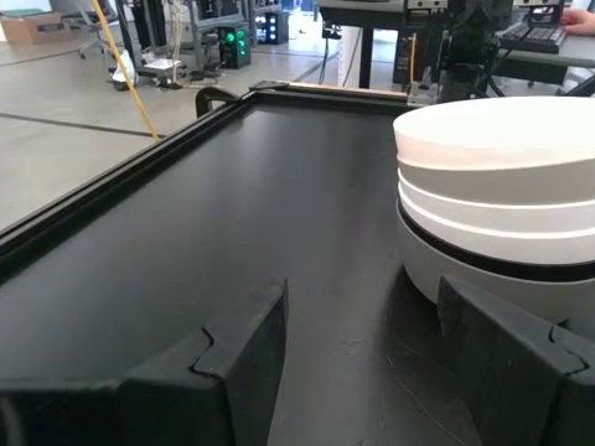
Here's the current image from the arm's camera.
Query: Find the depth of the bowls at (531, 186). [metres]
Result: Roughly 0.194 metres
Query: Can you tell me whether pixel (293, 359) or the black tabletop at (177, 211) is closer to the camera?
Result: Pixel (293, 359)
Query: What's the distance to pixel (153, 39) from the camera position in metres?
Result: Roughly 5.218 metres
